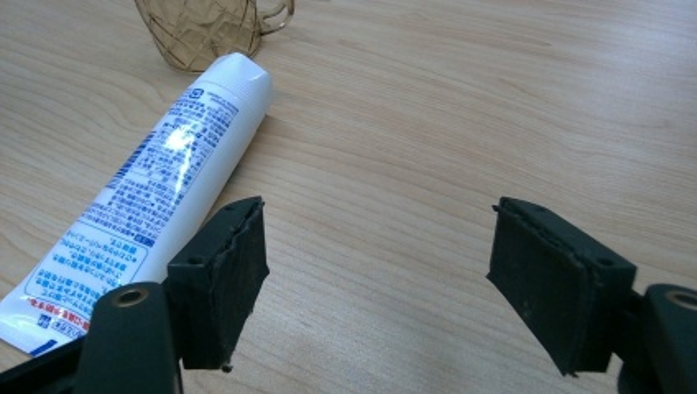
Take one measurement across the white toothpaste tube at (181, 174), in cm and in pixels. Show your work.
Actual span ≈ 15.3 cm
Endpoints: (27, 352), (268, 76)
Span in the image = √((268 − 27)² + (352 − 76)²) = 366 px
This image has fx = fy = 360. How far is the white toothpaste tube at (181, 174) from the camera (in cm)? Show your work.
Distance from the camera = focal length × actual span / span in the image = 360 × 15.3 / 366 = 15.0 cm
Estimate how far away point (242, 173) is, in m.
0.188
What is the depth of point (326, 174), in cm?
18.7
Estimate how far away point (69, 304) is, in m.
0.135
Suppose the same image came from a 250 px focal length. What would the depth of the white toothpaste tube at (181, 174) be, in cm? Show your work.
Distance from the camera = focal length × actual span / span in the image = 250 × 15.3 / 366 = 10.5 cm
